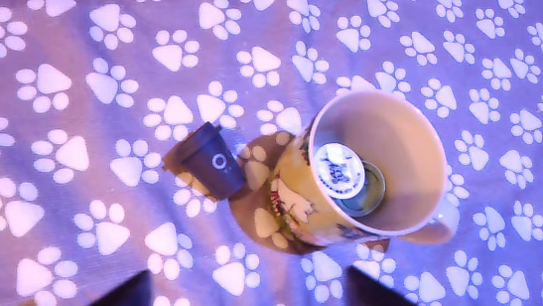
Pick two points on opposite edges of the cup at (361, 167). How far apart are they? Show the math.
Real span ≈ 9.5 cm
Endpoints: (274, 169), (446, 166)
Span in pixels = √((446 - 274)² + (169 - 166)²) = 172 px
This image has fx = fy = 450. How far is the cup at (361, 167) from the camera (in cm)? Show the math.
Distance from the camera = focal length × real span / span in pixels = 450 × 9.5 / 172 = 24.9 cm
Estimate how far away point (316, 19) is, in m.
0.351
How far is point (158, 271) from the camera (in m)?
0.262
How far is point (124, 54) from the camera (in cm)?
29.7
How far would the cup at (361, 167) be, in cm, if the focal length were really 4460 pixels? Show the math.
Distance from the camera = focal length × real span / span in pixels = 4460 × 9.5 / 172 = 246.3 cm
